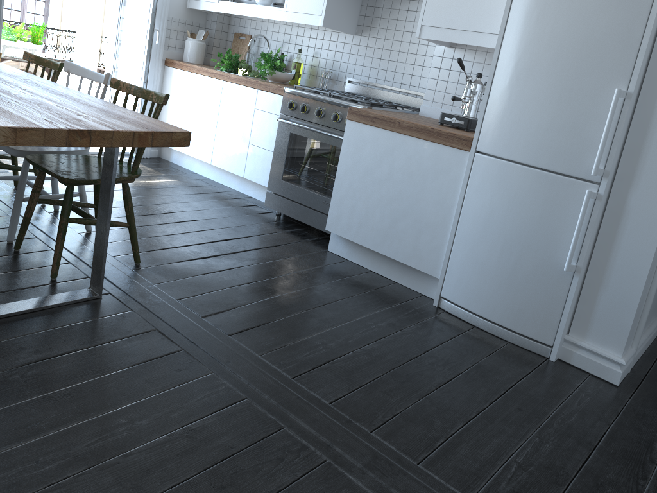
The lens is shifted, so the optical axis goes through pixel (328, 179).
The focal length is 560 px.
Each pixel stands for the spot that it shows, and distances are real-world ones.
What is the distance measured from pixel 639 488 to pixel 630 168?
1.21m

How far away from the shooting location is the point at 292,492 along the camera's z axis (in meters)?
1.47

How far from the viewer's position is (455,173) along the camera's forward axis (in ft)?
9.16

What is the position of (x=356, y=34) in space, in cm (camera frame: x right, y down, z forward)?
(21, -107, 419)

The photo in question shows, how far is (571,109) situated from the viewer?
2.41m

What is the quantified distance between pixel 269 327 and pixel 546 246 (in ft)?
4.13

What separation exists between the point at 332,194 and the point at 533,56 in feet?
4.42

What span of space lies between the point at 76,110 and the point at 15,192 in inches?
55.2

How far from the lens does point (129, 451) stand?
1495 millimetres

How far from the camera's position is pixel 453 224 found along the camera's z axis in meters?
2.80

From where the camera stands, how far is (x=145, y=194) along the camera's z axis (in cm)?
384

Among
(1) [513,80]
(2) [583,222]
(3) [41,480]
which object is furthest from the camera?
(1) [513,80]

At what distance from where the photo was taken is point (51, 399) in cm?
164

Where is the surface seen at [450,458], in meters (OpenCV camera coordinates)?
(0.37, 0.85, 1.72)

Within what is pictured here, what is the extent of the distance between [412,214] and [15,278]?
72.9 inches

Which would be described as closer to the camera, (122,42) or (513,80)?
(513,80)

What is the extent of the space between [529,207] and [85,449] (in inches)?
76.8

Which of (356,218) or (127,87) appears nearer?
(127,87)

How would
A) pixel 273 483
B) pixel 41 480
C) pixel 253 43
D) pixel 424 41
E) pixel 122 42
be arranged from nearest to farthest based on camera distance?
pixel 41 480
pixel 273 483
pixel 424 41
pixel 253 43
pixel 122 42

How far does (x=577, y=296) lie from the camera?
8.19 feet

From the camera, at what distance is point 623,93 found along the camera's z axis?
2.28 m

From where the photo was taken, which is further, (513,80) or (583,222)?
(513,80)

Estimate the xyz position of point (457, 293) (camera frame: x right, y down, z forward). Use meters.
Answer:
(0.64, 0.56, 2.79)
